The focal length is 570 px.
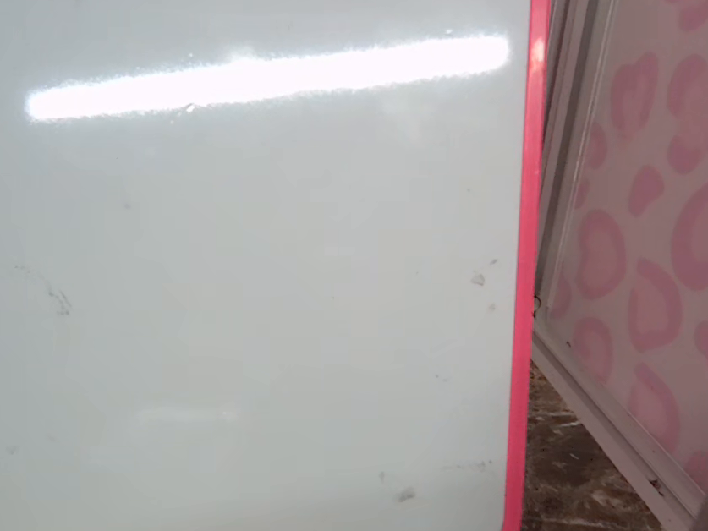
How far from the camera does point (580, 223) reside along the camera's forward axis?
50.4 centimetres

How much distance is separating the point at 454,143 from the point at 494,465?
0.318 feet

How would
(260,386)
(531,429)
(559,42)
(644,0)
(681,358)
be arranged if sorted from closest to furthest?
(260,386)
(531,429)
(681,358)
(644,0)
(559,42)

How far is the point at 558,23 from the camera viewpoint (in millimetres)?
479

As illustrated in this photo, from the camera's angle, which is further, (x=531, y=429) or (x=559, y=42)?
(x=559, y=42)

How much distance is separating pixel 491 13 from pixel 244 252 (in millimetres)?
103

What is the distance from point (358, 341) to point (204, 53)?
0.312 ft

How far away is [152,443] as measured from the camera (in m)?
0.180

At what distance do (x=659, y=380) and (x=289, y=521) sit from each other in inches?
13.41

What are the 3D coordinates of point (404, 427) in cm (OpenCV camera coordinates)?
(1.7, 4.9, 17.9)

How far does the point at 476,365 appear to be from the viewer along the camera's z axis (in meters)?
0.179

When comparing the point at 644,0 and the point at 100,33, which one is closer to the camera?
the point at 100,33

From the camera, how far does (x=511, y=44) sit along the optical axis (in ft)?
0.599

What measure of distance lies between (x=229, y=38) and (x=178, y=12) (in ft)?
0.056

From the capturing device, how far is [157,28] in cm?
18.4

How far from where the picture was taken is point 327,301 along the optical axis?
0.592ft

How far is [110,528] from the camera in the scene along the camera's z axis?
0.180 metres

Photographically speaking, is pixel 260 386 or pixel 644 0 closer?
pixel 260 386

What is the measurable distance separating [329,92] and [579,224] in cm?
38.3

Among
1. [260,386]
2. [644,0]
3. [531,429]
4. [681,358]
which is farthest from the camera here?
[644,0]

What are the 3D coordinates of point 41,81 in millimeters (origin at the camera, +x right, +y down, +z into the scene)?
(-95, -51, 184)

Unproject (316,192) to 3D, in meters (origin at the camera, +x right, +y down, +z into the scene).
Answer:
(-0.011, -0.020, 0.182)

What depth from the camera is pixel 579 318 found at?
0.504m
